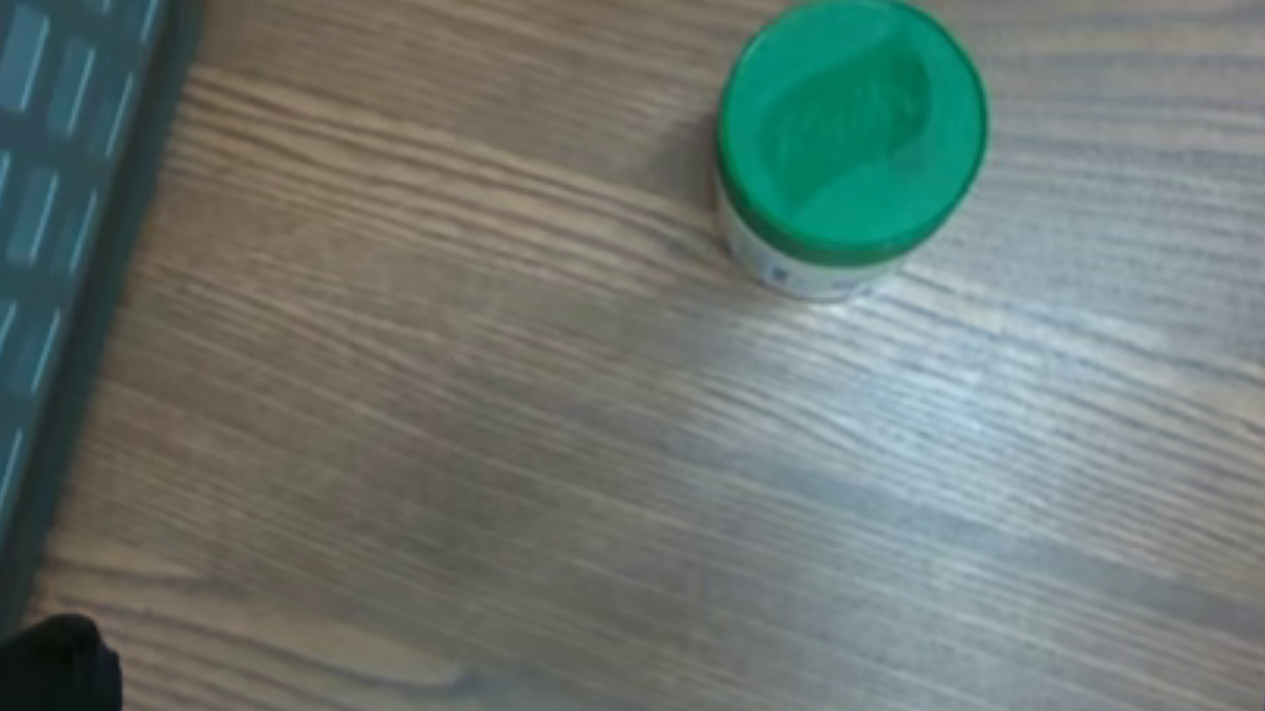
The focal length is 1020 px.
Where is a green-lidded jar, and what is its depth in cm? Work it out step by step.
Position in the image: (853, 123)
Edges: (746, 49), (932, 236)
Span in pixels = sqrt((932 - 746)**2 + (236 - 49)**2) = 264 px
Physical span ~ 6.4 cm
Distance from the camera = focal length * physical span / span in pixels = 1020 * 6.4 / 264 = 24.7 cm
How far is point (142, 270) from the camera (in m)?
0.34
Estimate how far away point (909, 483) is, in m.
0.32
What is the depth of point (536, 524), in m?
0.32
